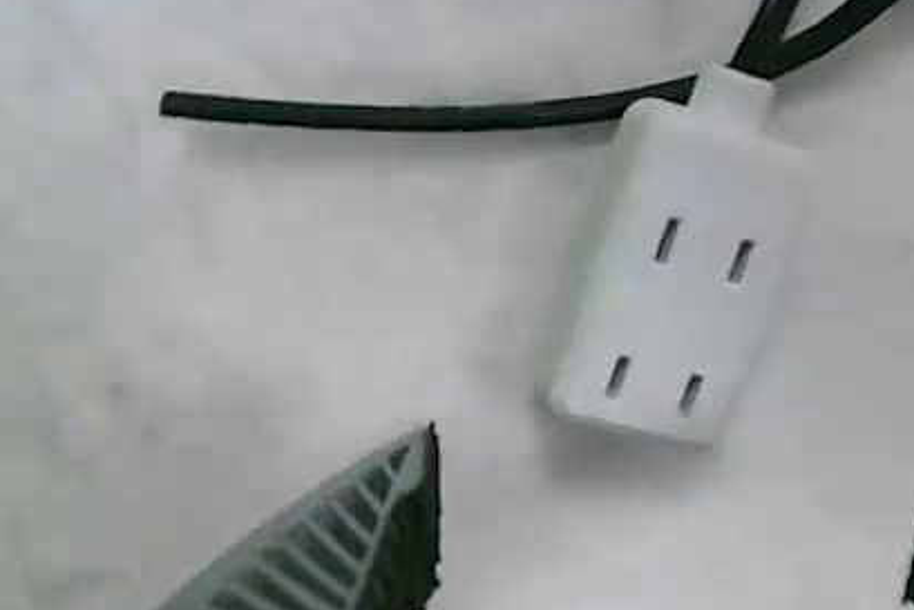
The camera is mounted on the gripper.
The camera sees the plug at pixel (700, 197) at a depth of 0.161 m.
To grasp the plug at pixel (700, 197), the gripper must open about 0.034 m.
